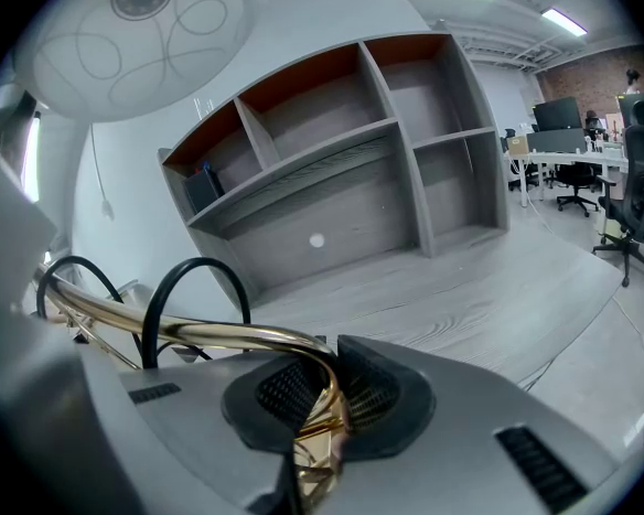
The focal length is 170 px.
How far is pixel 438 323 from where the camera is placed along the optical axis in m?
0.195

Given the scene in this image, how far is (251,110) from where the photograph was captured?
0.301m

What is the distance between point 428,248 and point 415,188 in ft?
0.468

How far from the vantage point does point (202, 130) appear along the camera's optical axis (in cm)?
30.2

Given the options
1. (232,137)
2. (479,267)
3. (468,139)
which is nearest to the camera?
(479,267)

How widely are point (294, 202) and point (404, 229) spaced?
1.045 feet

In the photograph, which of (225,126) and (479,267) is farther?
(225,126)

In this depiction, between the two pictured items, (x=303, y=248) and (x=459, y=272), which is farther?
(x=303, y=248)

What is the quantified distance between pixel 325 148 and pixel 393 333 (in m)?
0.353

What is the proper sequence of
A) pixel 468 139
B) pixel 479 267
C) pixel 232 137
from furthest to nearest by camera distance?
1. pixel 232 137
2. pixel 468 139
3. pixel 479 267

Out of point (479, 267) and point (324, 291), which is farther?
point (324, 291)

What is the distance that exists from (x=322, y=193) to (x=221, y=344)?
422 mm

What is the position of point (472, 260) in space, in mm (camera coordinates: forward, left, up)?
(260, -300, -7)

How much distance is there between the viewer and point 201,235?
42.4 centimetres

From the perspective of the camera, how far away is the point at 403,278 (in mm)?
324

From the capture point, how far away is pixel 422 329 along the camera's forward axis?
201 mm

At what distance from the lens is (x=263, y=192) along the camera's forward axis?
0.440 meters

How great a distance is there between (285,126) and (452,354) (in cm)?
57.3

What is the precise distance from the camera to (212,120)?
28.6 centimetres

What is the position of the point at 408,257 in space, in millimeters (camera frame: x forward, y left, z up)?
(385, -217, 0)

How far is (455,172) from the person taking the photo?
0.340 m

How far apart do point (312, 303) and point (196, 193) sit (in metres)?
0.429

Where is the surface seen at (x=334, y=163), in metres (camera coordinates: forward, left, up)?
(0.389, -0.031, 0.240)
